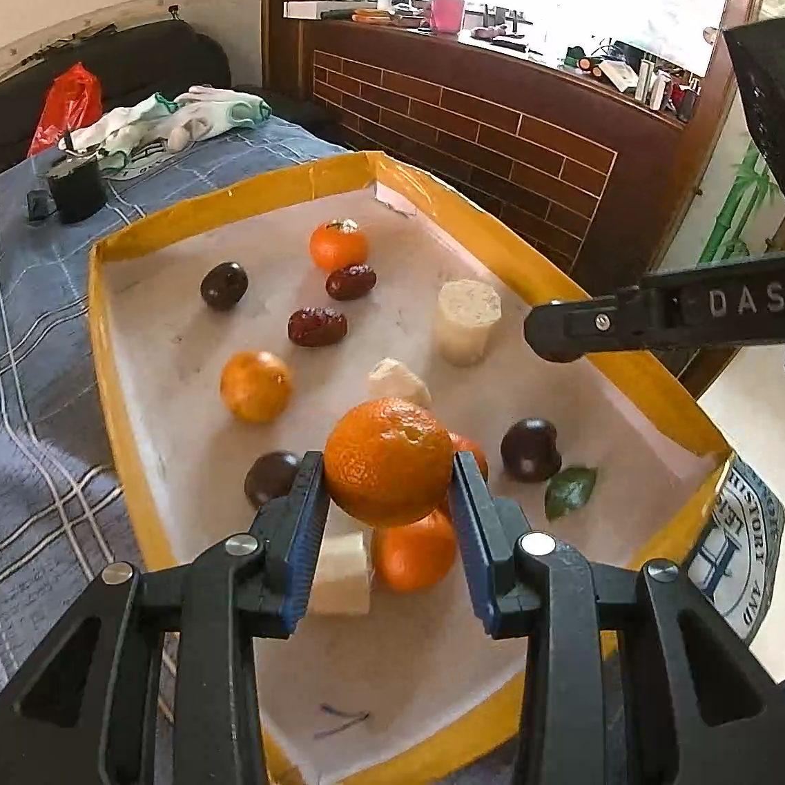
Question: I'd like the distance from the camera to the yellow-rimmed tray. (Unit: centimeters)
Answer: Approximately 12.4 centimeters.

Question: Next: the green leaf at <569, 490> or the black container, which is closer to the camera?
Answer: The green leaf.

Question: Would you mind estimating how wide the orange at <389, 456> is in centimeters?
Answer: Approximately 3.3 centimeters.

